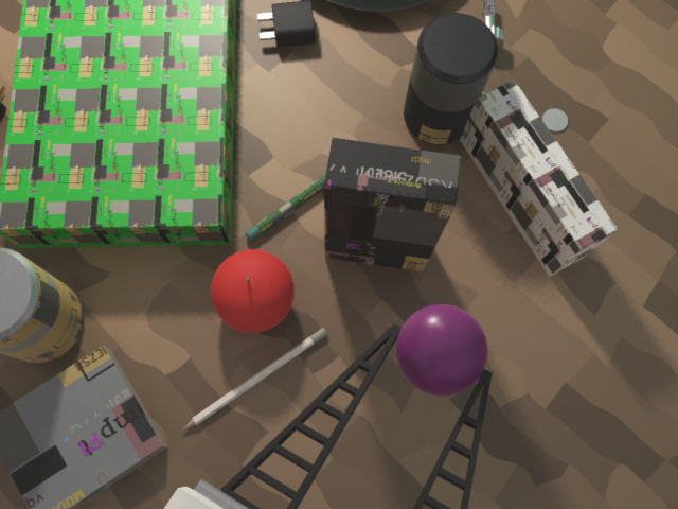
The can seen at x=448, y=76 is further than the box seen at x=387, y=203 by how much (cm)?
about 7 cm
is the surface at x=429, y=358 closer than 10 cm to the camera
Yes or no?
no
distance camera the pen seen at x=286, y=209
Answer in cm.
about 65 cm
